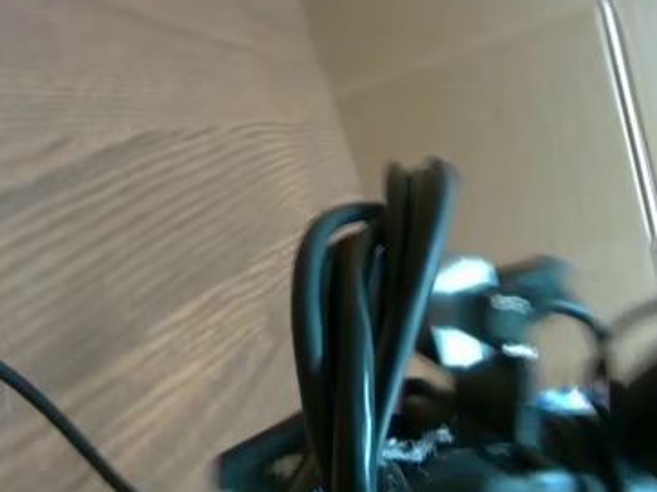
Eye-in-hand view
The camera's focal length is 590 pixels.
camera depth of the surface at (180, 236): 16.5 inches
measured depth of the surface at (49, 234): 11.9 inches
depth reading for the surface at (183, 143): 18.3 inches
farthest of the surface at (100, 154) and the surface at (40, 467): the surface at (100, 154)
